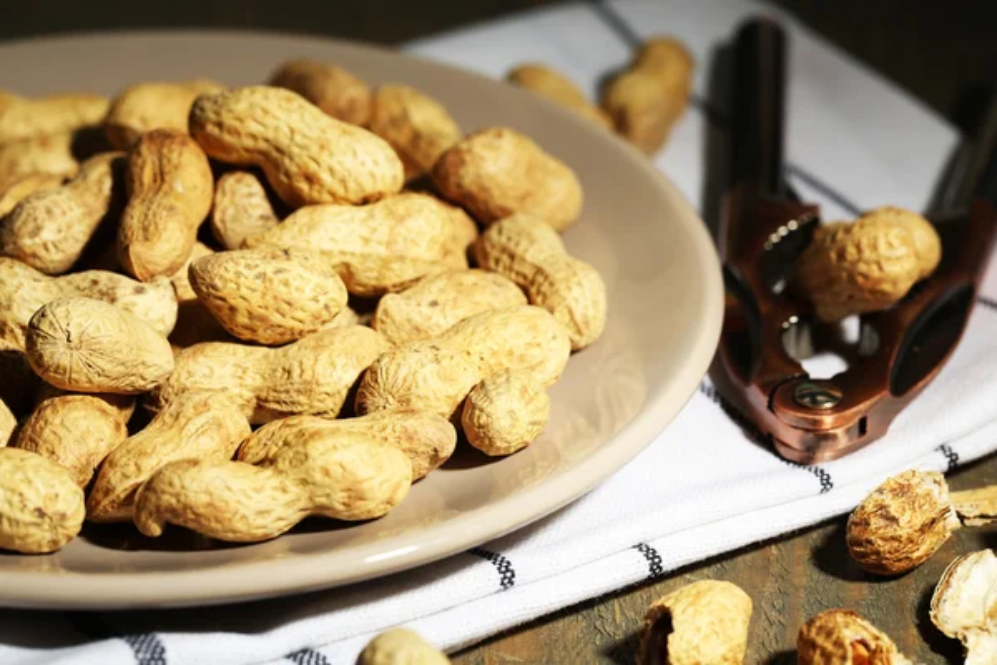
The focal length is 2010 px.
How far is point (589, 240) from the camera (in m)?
0.370
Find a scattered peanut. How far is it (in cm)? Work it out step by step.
Location: (275, 489)
Opposite edges: (135, 509), (411, 469)
Apparent span = √((411 − 135)² + (509 − 469)²) = 279 px
Real span ≈ 4.0 cm
Depth = focal length × real span ÷ apparent span = 2010 × 4.0 ÷ 279 = 28.8 cm
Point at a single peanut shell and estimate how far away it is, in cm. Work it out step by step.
Location: (276, 373)
Opposite edges: (150, 394), (386, 349)
Apparent span = √((386 − 150)² + (394 − 349)²) = 240 px
Real span ≈ 3.8 cm
Depth = focal length × real span ÷ apparent span = 2010 × 3.8 ÷ 240 = 31.8 cm
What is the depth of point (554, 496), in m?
0.296
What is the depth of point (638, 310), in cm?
34.5
